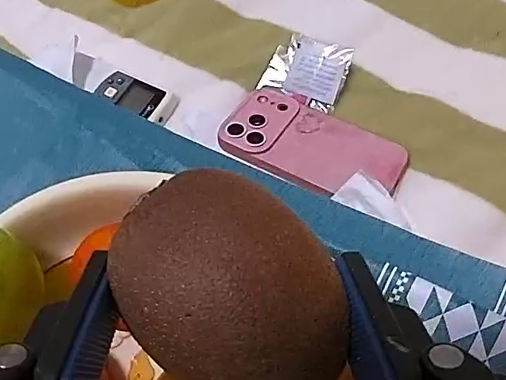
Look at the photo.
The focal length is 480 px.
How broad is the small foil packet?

That'd be about 6.8 centimeters.

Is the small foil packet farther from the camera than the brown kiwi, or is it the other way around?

The small foil packet, it's more distant.

